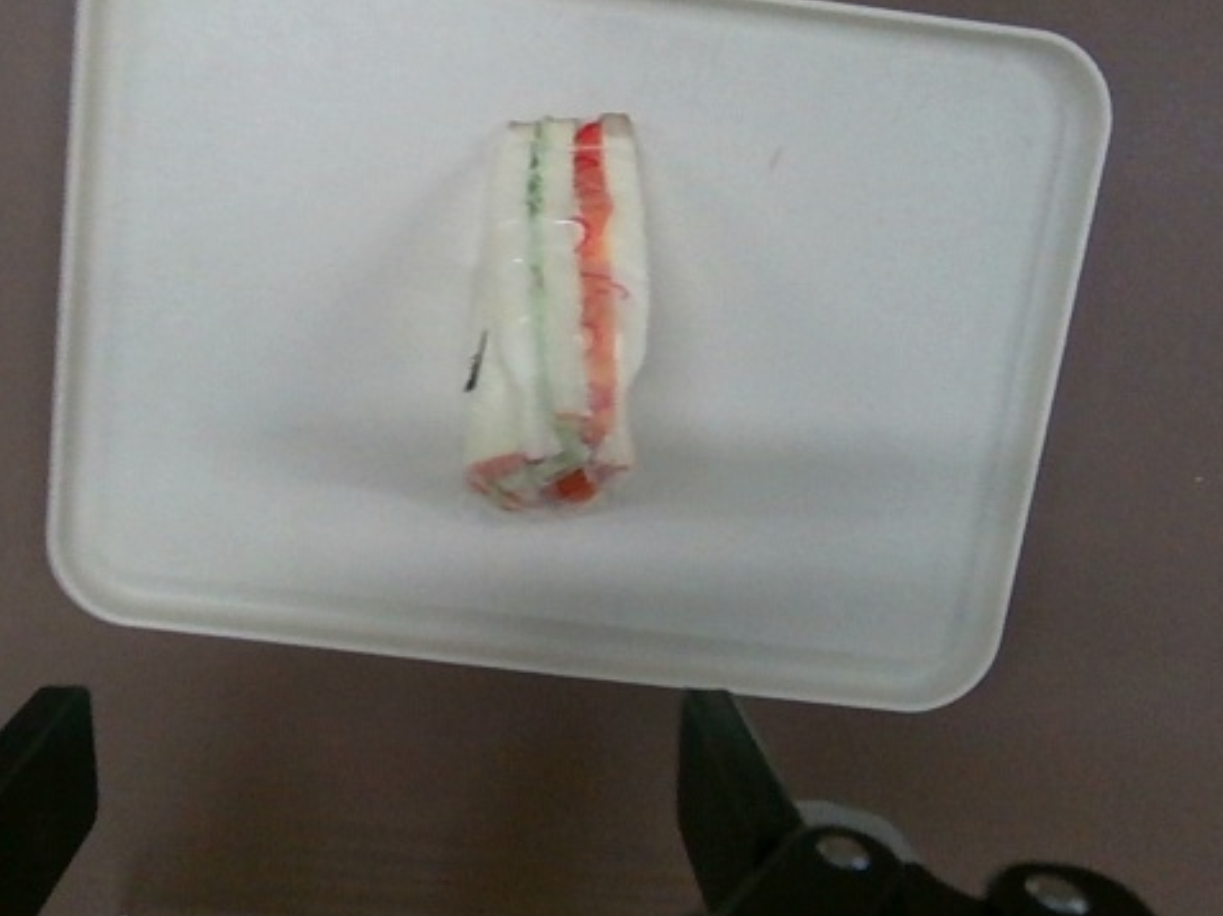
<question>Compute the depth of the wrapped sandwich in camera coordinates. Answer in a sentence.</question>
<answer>I'd estimate 30.6 cm.</answer>
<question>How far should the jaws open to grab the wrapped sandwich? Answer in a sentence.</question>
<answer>My estimate is 5.3 cm.</answer>
